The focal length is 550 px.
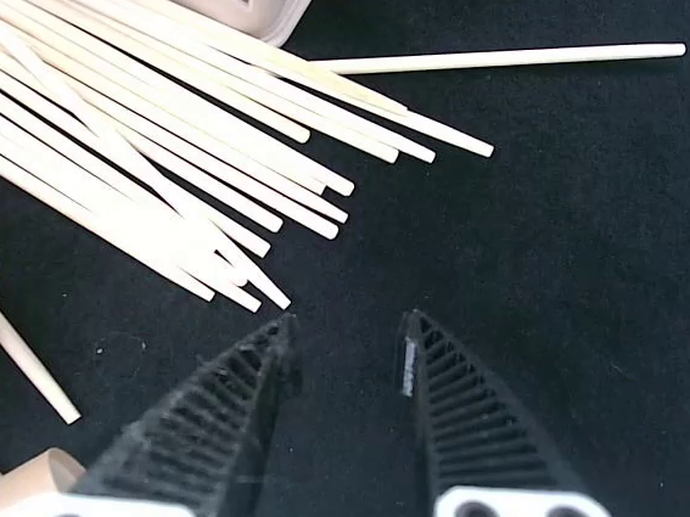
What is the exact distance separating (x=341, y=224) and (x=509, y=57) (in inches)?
3.92

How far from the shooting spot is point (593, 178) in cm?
23.0

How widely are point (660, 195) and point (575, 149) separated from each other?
4.2cm

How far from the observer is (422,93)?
0.725ft

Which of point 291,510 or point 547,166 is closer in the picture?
point 291,510

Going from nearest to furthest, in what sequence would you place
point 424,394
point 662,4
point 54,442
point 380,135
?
point 424,394, point 54,442, point 380,135, point 662,4

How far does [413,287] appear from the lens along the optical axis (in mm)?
208

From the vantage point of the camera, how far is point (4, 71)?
0.182m

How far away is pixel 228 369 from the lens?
0.113 metres

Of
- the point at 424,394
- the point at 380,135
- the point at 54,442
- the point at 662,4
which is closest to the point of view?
the point at 424,394

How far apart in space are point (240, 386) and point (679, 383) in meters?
0.194

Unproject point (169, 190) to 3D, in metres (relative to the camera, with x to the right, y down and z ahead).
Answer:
(-0.061, -0.024, 0.191)

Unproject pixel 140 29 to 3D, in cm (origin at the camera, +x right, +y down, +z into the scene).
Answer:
(-7.2, -8.0, 19.5)

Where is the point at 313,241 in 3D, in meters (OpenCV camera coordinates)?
(-0.012, -0.006, 0.204)

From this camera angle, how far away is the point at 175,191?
192mm

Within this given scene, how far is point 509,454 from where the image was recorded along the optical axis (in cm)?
9.2

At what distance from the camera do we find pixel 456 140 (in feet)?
0.717

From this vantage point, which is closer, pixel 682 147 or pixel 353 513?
pixel 353 513

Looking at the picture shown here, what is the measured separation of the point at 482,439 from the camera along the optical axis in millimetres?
95

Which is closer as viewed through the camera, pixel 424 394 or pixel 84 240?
pixel 424 394

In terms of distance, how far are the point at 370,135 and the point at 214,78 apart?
61 mm

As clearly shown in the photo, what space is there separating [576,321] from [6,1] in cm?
23.5

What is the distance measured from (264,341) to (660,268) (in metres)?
0.182
